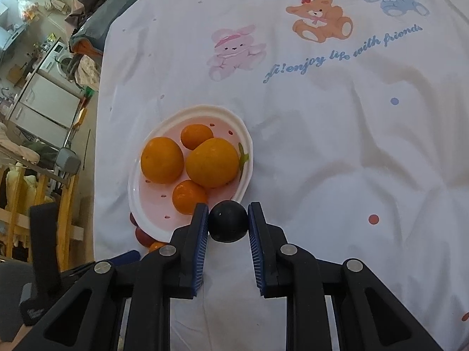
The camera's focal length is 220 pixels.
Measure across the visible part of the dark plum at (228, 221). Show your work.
True size ≈ 2.4 cm
Edge pixels: (228, 200), (228, 243)
Size in the image = 243 - 200 = 43 px
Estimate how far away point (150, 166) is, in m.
0.277
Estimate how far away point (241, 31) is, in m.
0.375
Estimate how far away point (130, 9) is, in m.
0.550
